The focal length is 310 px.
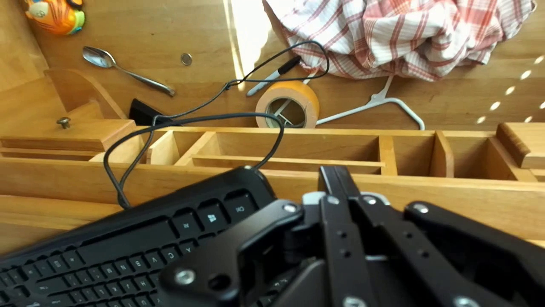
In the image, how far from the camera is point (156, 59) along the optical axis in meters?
0.652

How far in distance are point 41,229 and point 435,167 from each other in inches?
18.14

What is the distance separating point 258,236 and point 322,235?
2.1cm

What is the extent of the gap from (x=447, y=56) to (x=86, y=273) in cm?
50.1

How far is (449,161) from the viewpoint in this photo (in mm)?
374

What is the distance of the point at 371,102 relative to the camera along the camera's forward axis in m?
0.590

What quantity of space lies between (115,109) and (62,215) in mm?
494

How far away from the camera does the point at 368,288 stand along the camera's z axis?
73mm

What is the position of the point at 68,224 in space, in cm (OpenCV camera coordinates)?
(-19.1, 6.4, 28.9)

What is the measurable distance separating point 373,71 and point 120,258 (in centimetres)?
47.3

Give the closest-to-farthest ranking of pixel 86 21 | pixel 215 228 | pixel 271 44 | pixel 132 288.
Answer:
pixel 215 228
pixel 132 288
pixel 271 44
pixel 86 21

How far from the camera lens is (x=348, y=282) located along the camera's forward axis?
7.4cm

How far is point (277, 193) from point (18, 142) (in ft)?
1.645

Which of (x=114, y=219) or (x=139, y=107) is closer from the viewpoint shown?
(x=114, y=219)

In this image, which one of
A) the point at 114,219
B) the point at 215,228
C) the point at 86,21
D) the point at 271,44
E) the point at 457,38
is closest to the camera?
the point at 215,228

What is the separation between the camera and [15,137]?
20.58 inches

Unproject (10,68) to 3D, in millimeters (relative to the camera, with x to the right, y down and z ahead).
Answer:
(-547, -178, 648)

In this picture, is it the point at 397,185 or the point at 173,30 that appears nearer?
the point at 397,185

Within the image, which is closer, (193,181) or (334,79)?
(193,181)

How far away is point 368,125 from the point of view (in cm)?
61.8

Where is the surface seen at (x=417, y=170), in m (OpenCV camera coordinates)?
(0.212, 0.023, 0.465)

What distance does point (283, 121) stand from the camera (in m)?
0.653

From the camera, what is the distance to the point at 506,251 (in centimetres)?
9.6
